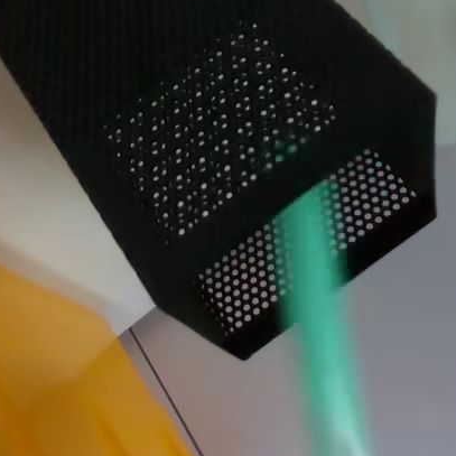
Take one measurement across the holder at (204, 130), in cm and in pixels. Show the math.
Real span ≈ 7.0 cm
Edges: (86, 192), (337, 4)
Span in pixels = √((337 − 86)² + (192 − 4)²) = 314 px
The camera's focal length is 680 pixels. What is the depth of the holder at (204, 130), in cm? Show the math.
Distance from the camera = focal length × real span ÷ span in pixels = 680 × 7.0 ÷ 314 = 15.2 cm
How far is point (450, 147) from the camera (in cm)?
38.0
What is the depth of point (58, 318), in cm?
29.4
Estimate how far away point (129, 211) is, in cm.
14.8
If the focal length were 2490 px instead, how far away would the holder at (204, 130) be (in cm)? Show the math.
Distance from the camera = focal length × real span ÷ span in pixels = 2490 × 7.0 ÷ 314 = 55.5 cm
